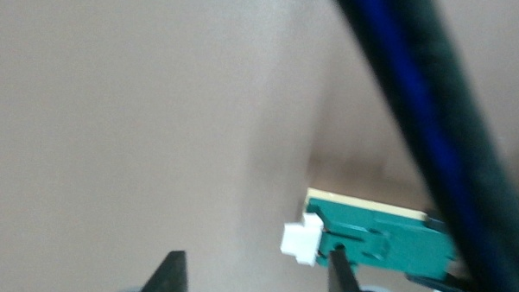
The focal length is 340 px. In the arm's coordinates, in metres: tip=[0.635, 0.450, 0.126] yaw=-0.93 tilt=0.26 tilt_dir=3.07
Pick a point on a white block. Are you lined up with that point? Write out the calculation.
White block: pixel (300, 243)
Where the gripper would land: (289, 170)
Offset right in the image: about 0.014 m
Offset up in the image: about -0.042 m
Image right, in the arm's axes = (cos(yaw), sin(yaw)) = (cos(-0.93), sin(-0.93)) = (0.598, -0.802)
Image up, in the arm's axes = (-sin(yaw), cos(yaw)) = (0.802, 0.598)
Move = offset right * image right + offset up * image up = 0.014 * (0.598, -0.802) + (-0.042) * (0.802, 0.598) = (-0.025, -0.036) m
Goal = tip + move = (0.635, 0.450) + (-0.025, -0.036) = (0.610, 0.414) m
Distance to move = sqrt((-0.025)^2 + (-0.036)^2) = 0.044 m
Lined up (within 0.02 m)? 0.044 >= 0.02, so no
